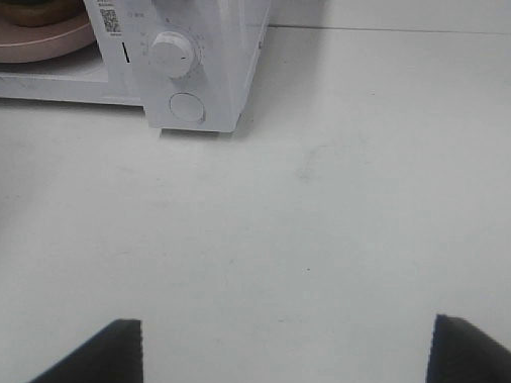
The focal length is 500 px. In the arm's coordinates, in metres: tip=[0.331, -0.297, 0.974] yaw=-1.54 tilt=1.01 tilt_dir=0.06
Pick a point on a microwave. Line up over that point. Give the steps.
Microwave: at (205, 61)
Spot straight below the gripper: below the picture
Offset right in the picture ≈ -0.073 m
Offset up in the picture ≈ 0.347 m
Picture right, in the arm's axes = (cos(yaw), sin(yaw)) = (cos(-1.54), sin(-1.54)) = (0.031, -1.000)
Picture up, in the arm's axes = (-sin(yaw), cos(yaw)) = (1.000, 0.031)
Move = offset right · picture right + offset up · picture up = -0.073 · (0.031, -1.000) + 0.347 · (1.000, 0.031) = (0.345, 0.084) m
New position = tip + move = (0.331, -0.297) + (0.345, 0.084) = (0.676, -0.213) m
Distance to move = √(0.345² + 0.084²) = 0.355 m
Lined up to begin with (within 0.02 m)? 0.355 ≥ 0.02, so no
